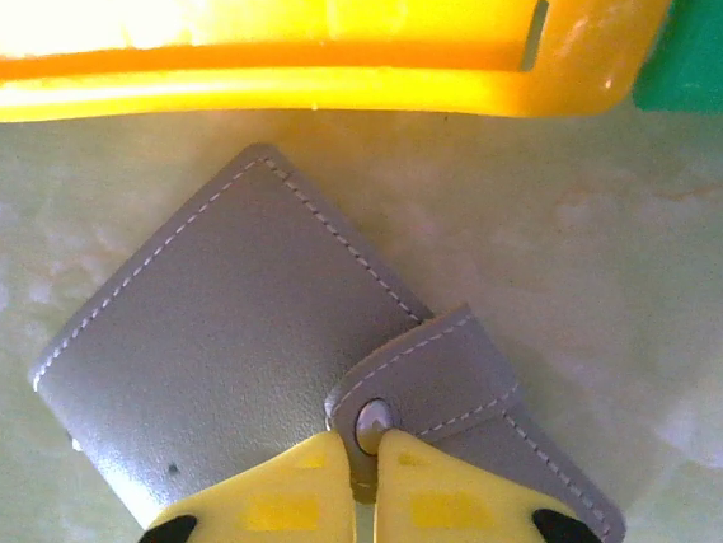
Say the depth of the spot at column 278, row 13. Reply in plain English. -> 7.0cm, roughly.
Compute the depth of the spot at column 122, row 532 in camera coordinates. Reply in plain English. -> I'd say 12.1cm.
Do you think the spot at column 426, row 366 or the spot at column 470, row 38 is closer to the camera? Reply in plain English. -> The spot at column 470, row 38.
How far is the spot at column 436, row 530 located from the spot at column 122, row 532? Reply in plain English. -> Straight line: 9.7cm.
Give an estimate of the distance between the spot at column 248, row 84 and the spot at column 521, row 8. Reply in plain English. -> About 4.2cm.
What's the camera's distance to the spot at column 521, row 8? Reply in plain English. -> 6.7cm or so.
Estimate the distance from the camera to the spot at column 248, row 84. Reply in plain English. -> The camera is 7.7cm from the spot at column 248, row 84.
